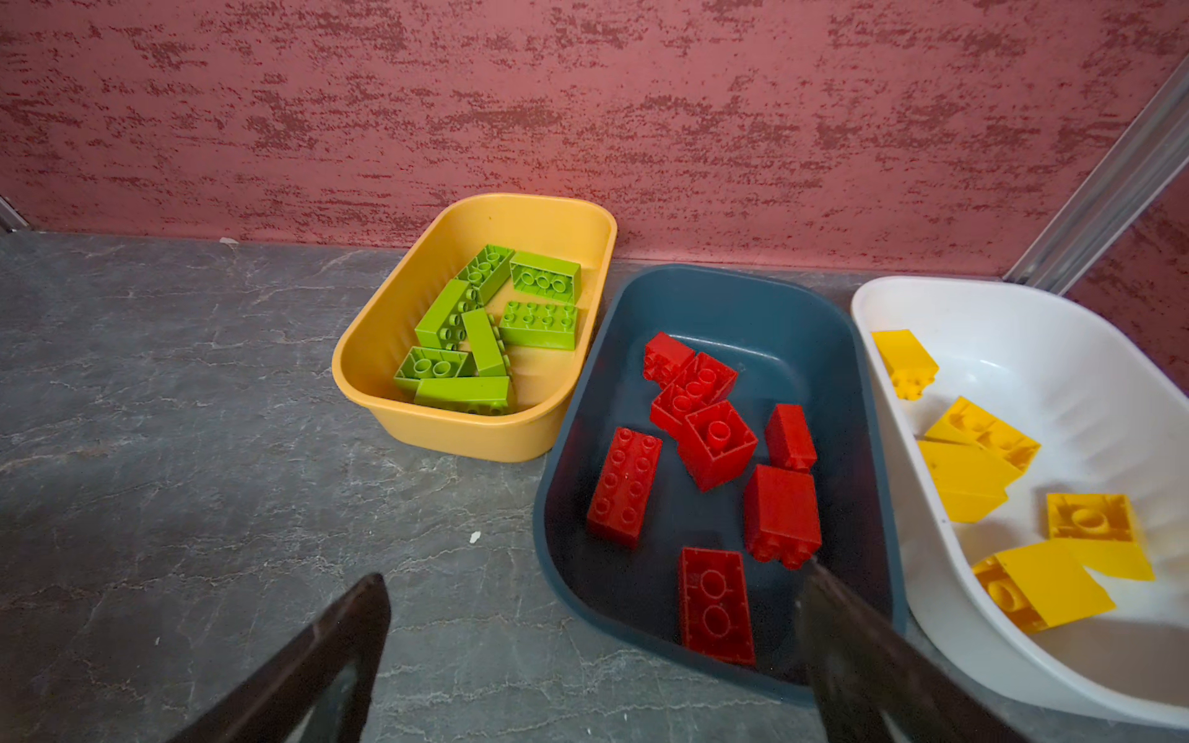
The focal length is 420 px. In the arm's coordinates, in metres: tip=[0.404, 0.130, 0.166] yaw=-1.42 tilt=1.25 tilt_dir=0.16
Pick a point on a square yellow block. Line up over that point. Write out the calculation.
Square yellow block: at (1038, 584)
Going straight down, the gripper lands at: (597, 710)
Gap right in the picture ≈ 0.217 m
Gap up in the picture ≈ 0.038 m
Picture right, in the arm's axes = (cos(yaw), sin(yaw)) = (cos(-1.42), sin(-1.42)) = (0.150, -0.989)
Picture up, in the arm's axes = (-sin(yaw), cos(yaw)) = (0.989, 0.150)
Move = gap right × picture right + gap up × picture up = 0.217 × (0.150, -0.989) + 0.038 × (0.989, 0.150) = (0.070, -0.209) m
New position = tip + move = (0.404, 0.130) + (0.070, -0.209) = (0.474, -0.079) m
Distance to move = √(0.070² + (-0.209)²) = 0.220 m
Lined up to begin with (within 0.02 m)? 0.220 ≥ 0.02, so no
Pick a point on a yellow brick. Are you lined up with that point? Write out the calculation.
Yellow brick: at (910, 364)
Going straight down, the gripper lands at: (597, 710)
Gap right in the picture ≈ 0.229 m
Gap up in the picture ≈ 0.174 m
Picture right, in the arm's axes = (cos(yaw), sin(yaw)) = (cos(-1.42), sin(-1.42)) = (0.150, -0.989)
Picture up, in the arm's axes = (-sin(yaw), cos(yaw)) = (0.989, 0.150)
Move = gap right × picture right + gap up × picture up = 0.229 × (0.150, -0.989) + 0.174 × (0.989, 0.150) = (0.206, -0.200) m
New position = tip + move = (0.404, 0.130) + (0.206, -0.200) = (0.610, -0.070) m
Distance to move = √(0.206² + (-0.200)²) = 0.287 m
Lined up (within 0.02 m)? 0.287 ≥ 0.02, so no
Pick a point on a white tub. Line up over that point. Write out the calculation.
White tub: at (1025, 351)
Going straight down, the gripper lands at: (597, 710)
Gap right in the picture ≈ 0.328 m
Gap up in the picture ≈ 0.190 m
Picture right, in the arm's axes = (cos(yaw), sin(yaw)) = (cos(-1.42), sin(-1.42)) = (0.150, -0.989)
Picture up, in the arm's axes = (-sin(yaw), cos(yaw)) = (0.989, 0.150)
Move = gap right × picture right + gap up × picture up = 0.328 × (0.150, -0.989) + 0.190 × (0.989, 0.150) = (0.237, -0.296) m
New position = tip + move = (0.404, 0.130) + (0.237, -0.296) = (0.641, -0.166) m
Distance to move = √(0.237² + (-0.296)²) = 0.379 m
Lined up to begin with (within 0.02 m)? 0.379 ≥ 0.02, so no
